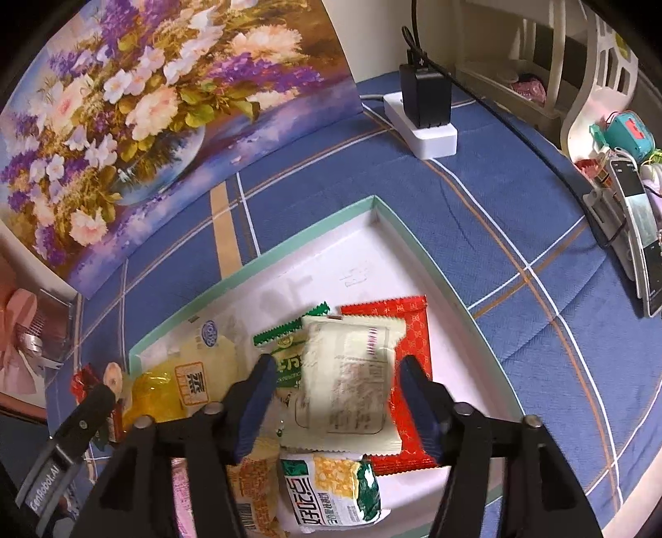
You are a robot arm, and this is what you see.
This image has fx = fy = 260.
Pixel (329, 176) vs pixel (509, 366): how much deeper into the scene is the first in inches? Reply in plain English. Something like 4.1 inches.
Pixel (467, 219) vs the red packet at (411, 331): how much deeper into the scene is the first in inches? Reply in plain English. Something like 1.2 inches.
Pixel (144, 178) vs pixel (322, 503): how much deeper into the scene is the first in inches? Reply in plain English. Something like 5.0 inches.
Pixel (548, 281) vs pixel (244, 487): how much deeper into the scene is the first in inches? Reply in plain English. Something like 1.4 inches.
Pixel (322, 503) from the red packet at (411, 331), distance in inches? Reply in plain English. My estimate is 5.0 inches.
